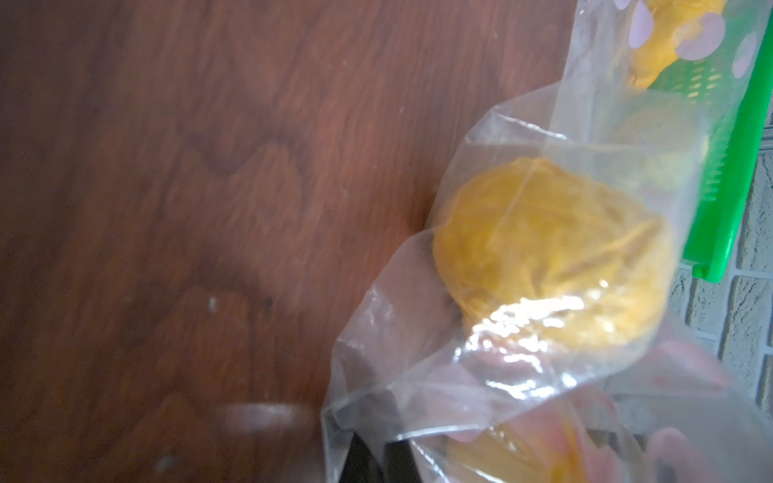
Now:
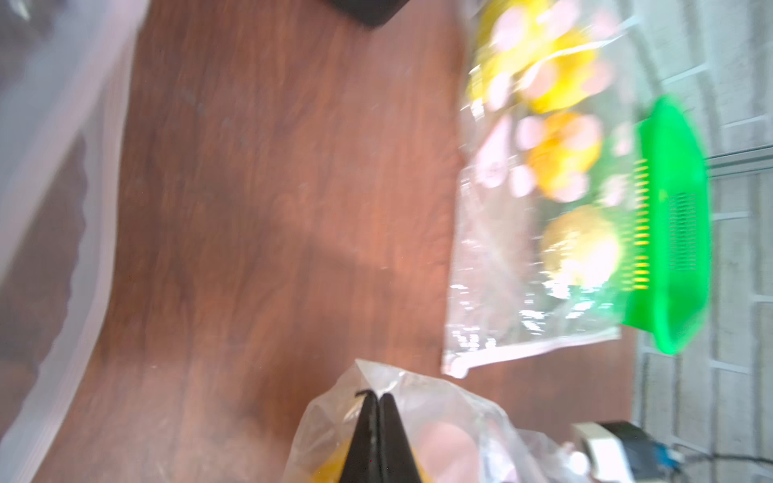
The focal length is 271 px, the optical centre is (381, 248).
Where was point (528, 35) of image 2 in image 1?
out of view
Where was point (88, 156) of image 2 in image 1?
out of view
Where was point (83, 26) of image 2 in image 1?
out of view
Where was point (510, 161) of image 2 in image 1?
out of view
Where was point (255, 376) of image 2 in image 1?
[302, 79]
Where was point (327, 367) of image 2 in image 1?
[410, 152]
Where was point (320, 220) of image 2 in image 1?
out of view
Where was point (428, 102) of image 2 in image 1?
out of view
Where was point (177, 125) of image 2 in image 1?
out of view
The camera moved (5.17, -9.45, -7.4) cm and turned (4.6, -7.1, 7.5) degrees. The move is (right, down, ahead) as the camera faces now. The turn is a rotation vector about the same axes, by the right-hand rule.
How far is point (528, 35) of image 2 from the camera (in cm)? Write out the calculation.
Match in image 1: out of view, so can't triangulate
Estimated depth ≈ 21.1 cm
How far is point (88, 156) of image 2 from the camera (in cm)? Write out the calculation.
Match in image 1: out of view, so can't triangulate
Estimated depth ≈ 10.9 cm
